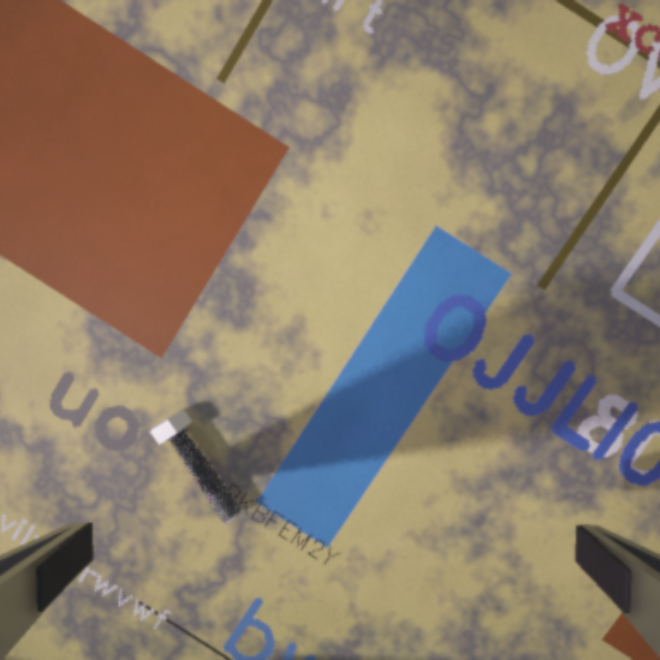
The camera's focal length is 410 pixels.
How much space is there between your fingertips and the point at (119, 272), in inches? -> approx. 3.4 inches
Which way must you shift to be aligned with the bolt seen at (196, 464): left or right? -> left
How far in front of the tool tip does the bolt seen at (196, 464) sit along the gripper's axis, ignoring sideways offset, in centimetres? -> approx. 2.0 centimetres
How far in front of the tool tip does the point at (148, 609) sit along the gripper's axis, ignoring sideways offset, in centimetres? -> approx. 2.8 centimetres
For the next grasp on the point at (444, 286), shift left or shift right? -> right
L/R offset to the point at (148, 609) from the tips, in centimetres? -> left: 5.3 centimetres
